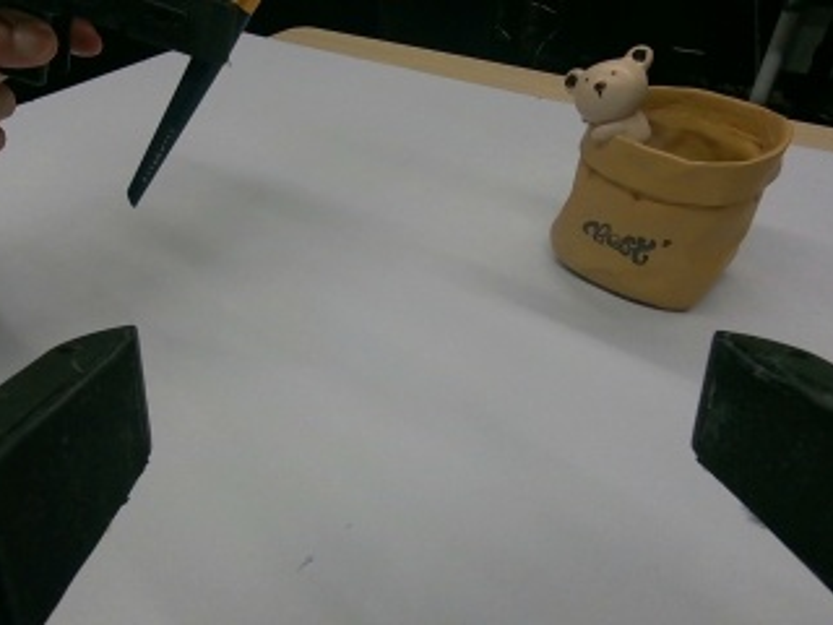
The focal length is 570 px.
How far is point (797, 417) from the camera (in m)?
0.070
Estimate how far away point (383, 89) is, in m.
0.491
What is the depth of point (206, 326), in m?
0.283
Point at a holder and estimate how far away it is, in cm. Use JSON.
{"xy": [667, 196], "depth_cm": 22.5}
